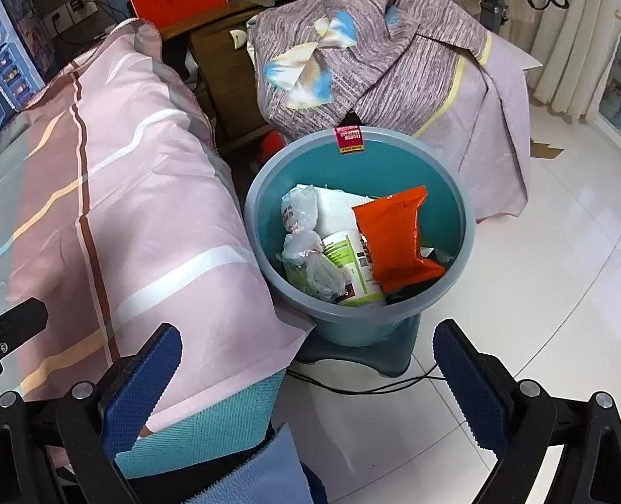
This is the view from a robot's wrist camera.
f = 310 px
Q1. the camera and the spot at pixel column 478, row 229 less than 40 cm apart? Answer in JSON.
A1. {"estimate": false}

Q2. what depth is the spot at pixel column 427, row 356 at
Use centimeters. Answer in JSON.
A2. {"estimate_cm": 62.4}

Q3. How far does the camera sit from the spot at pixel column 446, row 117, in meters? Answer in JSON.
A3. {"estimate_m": 0.371}

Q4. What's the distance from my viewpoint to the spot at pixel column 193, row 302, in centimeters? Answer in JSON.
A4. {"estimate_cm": 19.6}

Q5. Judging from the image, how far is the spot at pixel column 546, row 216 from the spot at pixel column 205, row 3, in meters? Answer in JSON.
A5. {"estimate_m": 1.090}

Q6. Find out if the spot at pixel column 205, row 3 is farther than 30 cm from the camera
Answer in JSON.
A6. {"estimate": true}

